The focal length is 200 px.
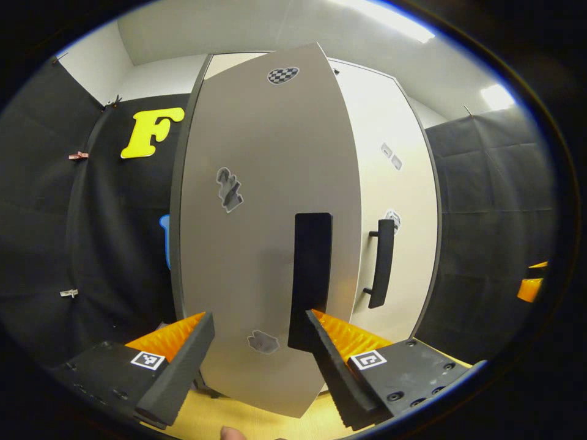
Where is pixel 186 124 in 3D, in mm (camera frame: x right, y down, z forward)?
(-186, -203, 278)

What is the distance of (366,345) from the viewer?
0.283 feet

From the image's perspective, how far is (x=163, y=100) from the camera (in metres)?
0.689

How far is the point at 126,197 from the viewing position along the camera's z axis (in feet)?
2.030

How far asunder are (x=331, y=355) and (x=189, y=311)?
27.2cm

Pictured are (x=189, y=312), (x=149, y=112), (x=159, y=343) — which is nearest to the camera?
(x=159, y=343)

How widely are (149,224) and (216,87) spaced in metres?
0.697

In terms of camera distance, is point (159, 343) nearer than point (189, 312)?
Yes

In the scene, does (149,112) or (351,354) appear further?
(149,112)

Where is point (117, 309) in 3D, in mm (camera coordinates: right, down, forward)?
(-802, 494, 541)

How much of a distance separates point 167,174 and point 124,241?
39.6cm

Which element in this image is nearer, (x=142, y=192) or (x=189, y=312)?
(x=189, y=312)

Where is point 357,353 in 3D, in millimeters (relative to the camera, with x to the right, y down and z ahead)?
(40, 81, 79)

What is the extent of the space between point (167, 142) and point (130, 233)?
509 millimetres

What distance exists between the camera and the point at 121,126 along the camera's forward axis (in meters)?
0.590

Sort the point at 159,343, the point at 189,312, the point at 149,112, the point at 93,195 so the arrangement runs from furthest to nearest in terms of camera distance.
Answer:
the point at 149,112 > the point at 93,195 > the point at 189,312 > the point at 159,343

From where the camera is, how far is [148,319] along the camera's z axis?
2.019 feet

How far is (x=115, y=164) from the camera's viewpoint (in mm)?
588

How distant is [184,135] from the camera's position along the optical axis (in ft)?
0.905

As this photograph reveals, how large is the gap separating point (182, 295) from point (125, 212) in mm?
678

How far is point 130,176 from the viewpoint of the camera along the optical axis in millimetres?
629

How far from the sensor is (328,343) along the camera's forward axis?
93mm

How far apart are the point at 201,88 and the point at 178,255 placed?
37.8cm
